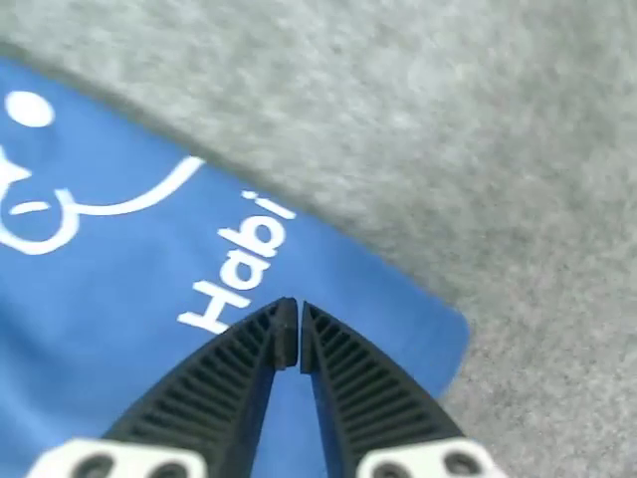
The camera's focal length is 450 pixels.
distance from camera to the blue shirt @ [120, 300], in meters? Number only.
0.164
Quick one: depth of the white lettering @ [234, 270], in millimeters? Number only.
166
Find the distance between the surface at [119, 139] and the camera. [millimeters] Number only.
155
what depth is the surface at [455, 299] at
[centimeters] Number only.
17.9
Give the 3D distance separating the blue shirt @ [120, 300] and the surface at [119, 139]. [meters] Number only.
0.057
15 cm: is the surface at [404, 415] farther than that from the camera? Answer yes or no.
No.
